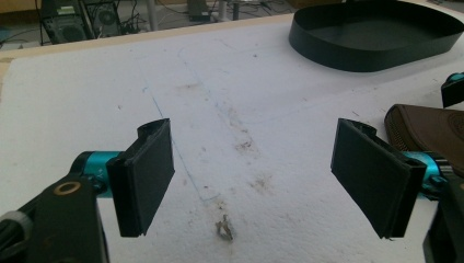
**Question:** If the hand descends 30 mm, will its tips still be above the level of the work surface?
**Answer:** Yes

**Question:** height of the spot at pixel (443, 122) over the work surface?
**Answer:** Its height is 30 mm.

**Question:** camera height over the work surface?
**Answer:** The camera is at 150 mm.

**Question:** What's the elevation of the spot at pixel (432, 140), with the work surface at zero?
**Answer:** Its height is 28 mm.

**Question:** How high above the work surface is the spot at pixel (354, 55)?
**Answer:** Its height is 22 mm.

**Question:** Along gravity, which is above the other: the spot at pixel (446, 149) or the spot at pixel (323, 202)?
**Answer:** It's the spot at pixel (446, 149).

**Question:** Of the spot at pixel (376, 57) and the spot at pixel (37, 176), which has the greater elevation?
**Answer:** The spot at pixel (376, 57) is higher.

